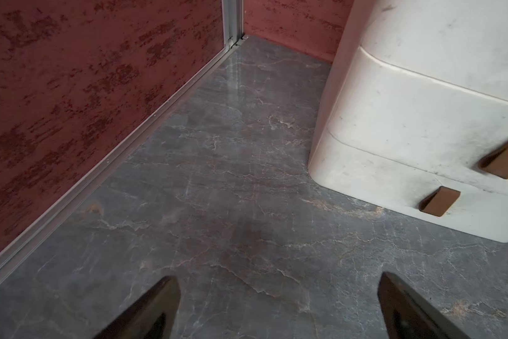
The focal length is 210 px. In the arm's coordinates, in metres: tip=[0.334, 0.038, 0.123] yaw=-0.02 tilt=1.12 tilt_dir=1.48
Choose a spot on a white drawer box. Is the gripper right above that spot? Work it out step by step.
White drawer box: at (436, 93)
Going straight down, the gripper lands at: (258, 309)
Error right in the image ~ 0.105 m
Error up in the image ~ 0.108 m
Image right, in the arm's axes = (cos(yaw), sin(yaw)) = (cos(-0.02), sin(-0.02)) = (1.000, -0.020)
Image up, in the arm's axes = (-sin(yaw), cos(yaw)) = (0.020, 1.000)
Move = error right * image right + error up * image up = 0.105 * (1.000, -0.020) + 0.108 * (0.020, 1.000) = (0.107, 0.106) m
Goal = tip + move = (0.334, 0.038) + (0.107, 0.106) = (0.441, 0.144) m
Distance to move = sqrt(0.107**2 + 0.106**2) = 0.151 m
Lined up (within 0.02 m)? 0.151 >= 0.02, so no
